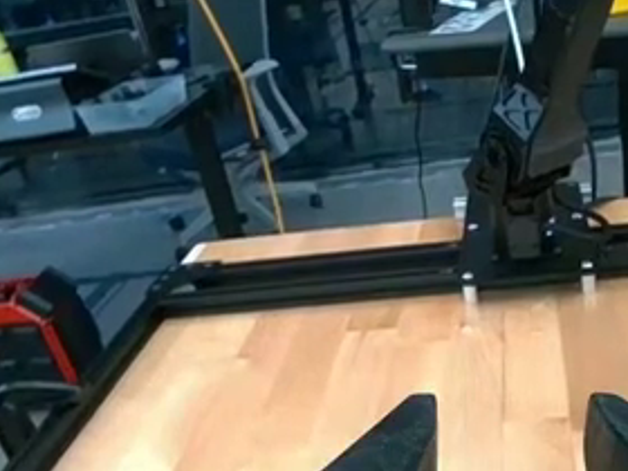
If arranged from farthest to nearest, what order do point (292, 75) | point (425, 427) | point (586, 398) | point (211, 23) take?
point (292, 75)
point (211, 23)
point (586, 398)
point (425, 427)

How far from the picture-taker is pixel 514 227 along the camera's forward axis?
0.64m

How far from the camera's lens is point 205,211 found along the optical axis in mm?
3430

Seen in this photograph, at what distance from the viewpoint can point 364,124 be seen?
3.55 m

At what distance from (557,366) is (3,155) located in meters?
1.81

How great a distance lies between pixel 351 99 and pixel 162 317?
2894 millimetres

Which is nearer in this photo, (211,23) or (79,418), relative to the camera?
(79,418)

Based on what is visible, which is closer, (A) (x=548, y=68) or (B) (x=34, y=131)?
(A) (x=548, y=68)

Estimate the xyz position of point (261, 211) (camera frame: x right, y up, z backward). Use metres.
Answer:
(-0.185, 0.084, -2.835)

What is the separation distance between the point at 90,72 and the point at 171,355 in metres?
1.53

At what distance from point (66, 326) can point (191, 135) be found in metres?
0.65

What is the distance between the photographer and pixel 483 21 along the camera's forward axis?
42.32 inches

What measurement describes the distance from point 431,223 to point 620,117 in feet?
1.19

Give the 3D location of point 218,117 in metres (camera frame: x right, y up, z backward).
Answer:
(-0.299, 0.384, -2.527)

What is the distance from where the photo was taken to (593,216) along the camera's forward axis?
647mm

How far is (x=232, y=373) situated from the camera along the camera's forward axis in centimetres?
63.5

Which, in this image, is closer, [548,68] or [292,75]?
[548,68]

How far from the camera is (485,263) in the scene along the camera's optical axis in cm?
66.1

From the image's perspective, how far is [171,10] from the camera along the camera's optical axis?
135.65 inches

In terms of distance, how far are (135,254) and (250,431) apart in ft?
8.71

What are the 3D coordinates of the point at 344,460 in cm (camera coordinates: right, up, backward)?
(0.3, -2.5, -8.0)

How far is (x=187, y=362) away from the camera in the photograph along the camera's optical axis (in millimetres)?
668

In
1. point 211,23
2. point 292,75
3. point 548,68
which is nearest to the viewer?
point 548,68
